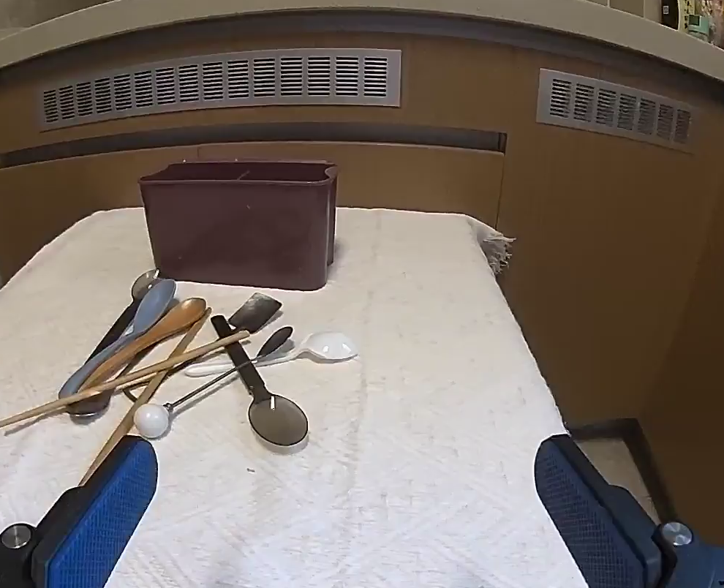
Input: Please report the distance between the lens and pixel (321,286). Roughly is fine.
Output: 426mm
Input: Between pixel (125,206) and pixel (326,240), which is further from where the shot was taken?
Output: pixel (125,206)
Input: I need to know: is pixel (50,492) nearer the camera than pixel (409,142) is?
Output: yes
